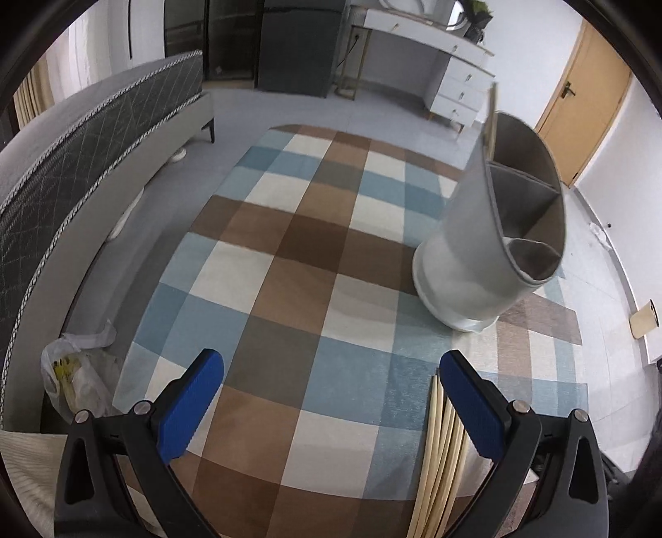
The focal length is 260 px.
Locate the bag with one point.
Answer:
(79, 373)

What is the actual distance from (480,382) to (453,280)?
12.8 centimetres

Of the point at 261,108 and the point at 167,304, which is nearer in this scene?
the point at 167,304

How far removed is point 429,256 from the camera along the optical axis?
0.713 ft

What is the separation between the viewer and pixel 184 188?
75.7cm

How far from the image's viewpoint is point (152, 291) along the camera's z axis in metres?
0.554

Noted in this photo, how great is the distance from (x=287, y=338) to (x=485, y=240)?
169 mm

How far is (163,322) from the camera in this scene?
0.191 meters

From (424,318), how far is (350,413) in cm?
11.4

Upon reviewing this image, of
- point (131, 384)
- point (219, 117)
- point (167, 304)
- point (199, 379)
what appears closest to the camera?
point (199, 379)

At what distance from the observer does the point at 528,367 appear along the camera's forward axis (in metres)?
0.221

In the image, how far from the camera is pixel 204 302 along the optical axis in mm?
208

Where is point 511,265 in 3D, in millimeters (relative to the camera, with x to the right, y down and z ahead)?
(121, -11, 139)

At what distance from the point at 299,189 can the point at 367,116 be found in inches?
53.10

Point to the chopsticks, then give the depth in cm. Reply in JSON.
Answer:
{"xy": [439, 451], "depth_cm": 16.7}

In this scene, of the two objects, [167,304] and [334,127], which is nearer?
[167,304]

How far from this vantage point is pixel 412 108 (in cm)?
156.7

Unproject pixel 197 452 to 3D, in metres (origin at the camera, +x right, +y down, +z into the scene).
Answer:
(-0.101, 0.130, 0.143)

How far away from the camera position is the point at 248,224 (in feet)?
0.857
